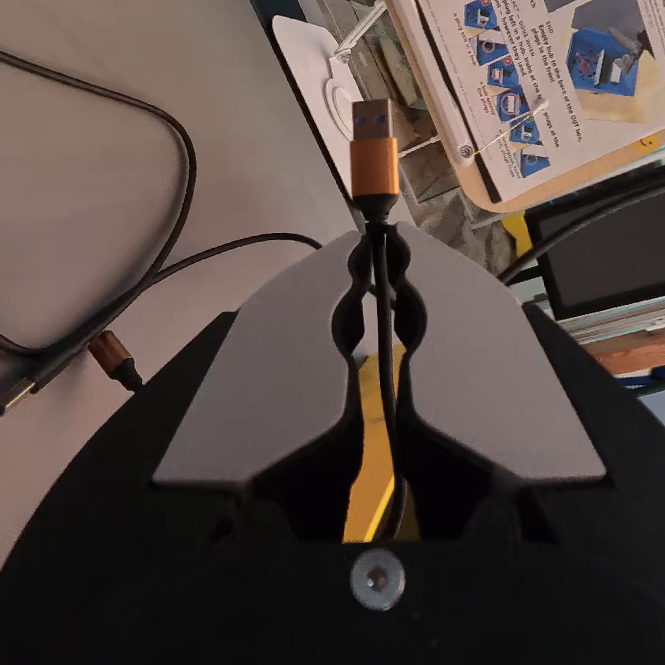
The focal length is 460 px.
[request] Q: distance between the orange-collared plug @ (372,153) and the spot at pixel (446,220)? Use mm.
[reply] Around 3414 mm.
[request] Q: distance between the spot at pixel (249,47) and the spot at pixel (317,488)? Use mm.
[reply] Around 436 mm.
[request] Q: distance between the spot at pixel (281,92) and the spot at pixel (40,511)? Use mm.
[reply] Around 441 mm.
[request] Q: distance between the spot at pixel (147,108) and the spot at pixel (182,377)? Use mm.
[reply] Around 261 mm.
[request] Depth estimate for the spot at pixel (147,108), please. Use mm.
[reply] Around 282 mm.
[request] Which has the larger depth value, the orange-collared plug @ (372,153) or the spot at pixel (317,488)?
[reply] The orange-collared plug @ (372,153).
